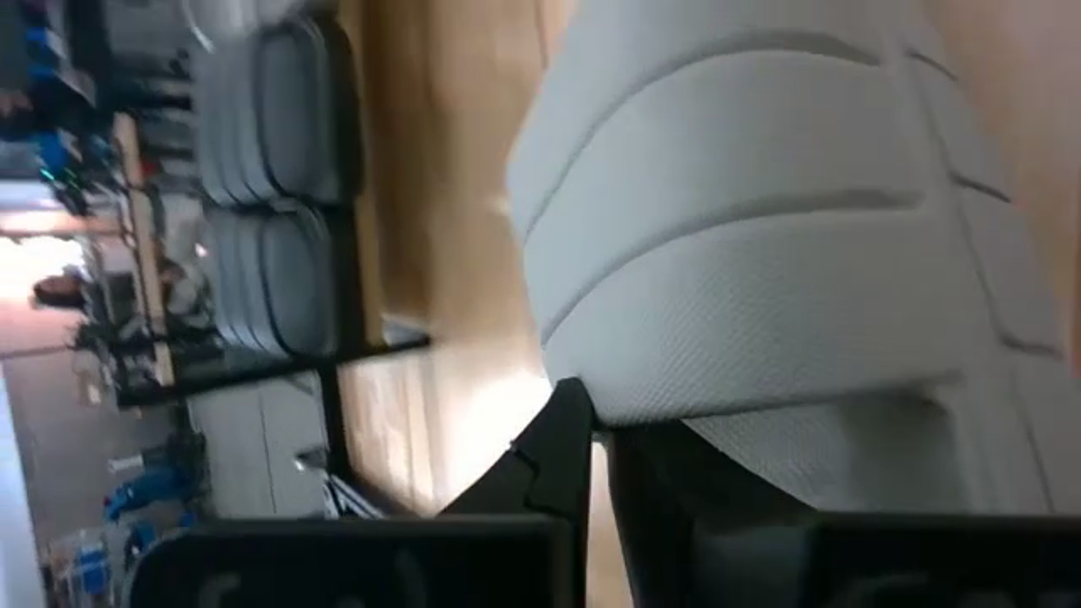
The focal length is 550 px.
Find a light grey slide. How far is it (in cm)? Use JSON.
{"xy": [789, 294], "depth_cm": 8.4}
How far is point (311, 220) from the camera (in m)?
0.313
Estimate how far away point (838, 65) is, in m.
0.098
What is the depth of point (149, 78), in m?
2.757
